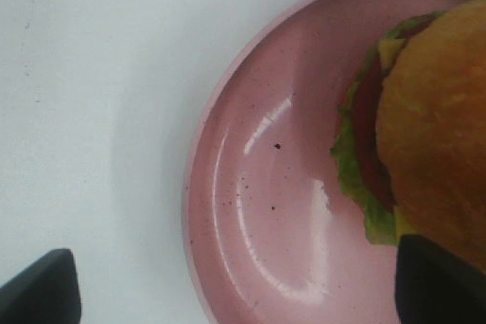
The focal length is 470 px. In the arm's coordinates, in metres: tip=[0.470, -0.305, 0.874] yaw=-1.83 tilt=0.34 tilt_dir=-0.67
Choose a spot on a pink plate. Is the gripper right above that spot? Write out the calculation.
Pink plate: at (296, 291)
Where the gripper would land: (196, 211)
Error right in the image: about 0.049 m
Error up in the image: about -0.040 m
Image right, in the arm's axes = (cos(yaw), sin(yaw)) = (cos(-1.83), sin(-1.83)) = (-0.256, -0.967)
Image up, in the arm's axes = (-sin(yaw), cos(yaw)) = (0.967, -0.256)
Move = error right * image right + error up * image up = 0.049 * (-0.256, -0.967) + (-0.040) * (0.967, -0.256) = (-0.051, -0.037) m
New position = tip + move = (0.470, -0.305) + (-0.051, -0.037) = (0.419, -0.342) m
Length of the move = sqrt((-0.051)^2 + (-0.037)^2) = 0.063 m
Lined up (within 0.02 m)? 0.063 >= 0.02, so no
